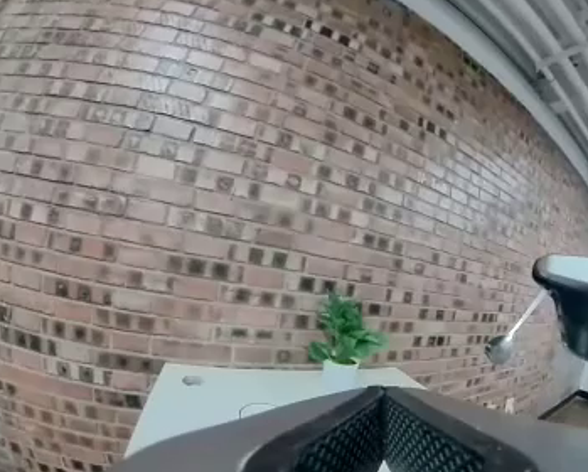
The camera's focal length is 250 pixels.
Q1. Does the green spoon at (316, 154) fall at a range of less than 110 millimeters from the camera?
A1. Not in this picture.

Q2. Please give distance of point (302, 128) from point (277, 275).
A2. 475 millimeters.

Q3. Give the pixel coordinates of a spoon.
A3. (502, 346)

